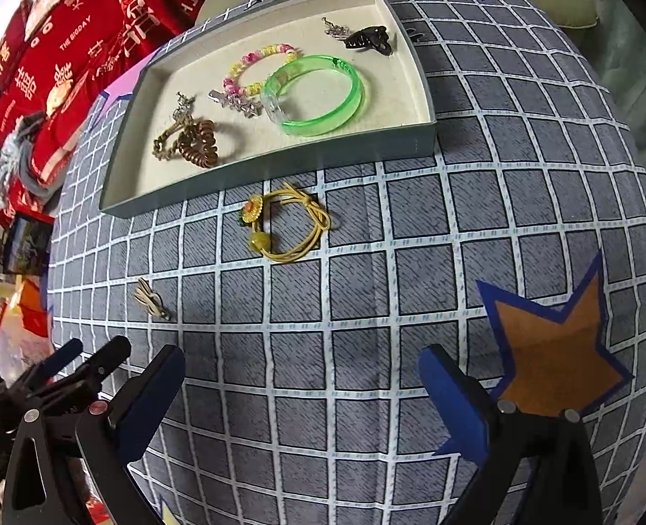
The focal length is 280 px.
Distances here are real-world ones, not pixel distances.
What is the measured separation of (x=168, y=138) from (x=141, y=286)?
148 millimetres

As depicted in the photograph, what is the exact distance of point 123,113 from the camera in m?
0.288

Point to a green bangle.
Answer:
[316,94]

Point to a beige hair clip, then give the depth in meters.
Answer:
(151, 300), 0.204 meters

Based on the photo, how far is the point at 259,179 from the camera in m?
0.185

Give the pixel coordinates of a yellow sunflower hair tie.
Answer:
(286, 224)

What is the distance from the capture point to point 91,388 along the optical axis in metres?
0.113

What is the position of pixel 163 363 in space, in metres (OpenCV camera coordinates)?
(-0.056, 0.036, 0.083)

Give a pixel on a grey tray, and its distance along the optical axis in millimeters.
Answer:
(263,171), 173 millimeters

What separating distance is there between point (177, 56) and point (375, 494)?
464 mm

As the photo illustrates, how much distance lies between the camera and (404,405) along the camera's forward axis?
14.0 centimetres

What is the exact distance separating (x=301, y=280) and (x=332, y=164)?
0.247 feet

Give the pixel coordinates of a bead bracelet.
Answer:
(259,65)

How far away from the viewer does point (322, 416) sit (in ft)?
0.496

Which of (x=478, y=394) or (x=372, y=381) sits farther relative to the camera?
(x=372, y=381)

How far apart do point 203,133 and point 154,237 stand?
0.336ft

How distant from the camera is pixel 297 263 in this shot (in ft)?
0.563

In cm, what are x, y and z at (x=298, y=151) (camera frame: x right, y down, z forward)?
(-1.3, -6.3, 15.0)

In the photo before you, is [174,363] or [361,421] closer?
[174,363]

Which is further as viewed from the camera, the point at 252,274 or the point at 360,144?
the point at 252,274

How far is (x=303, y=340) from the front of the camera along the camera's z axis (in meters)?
0.161

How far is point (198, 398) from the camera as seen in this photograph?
0.177m
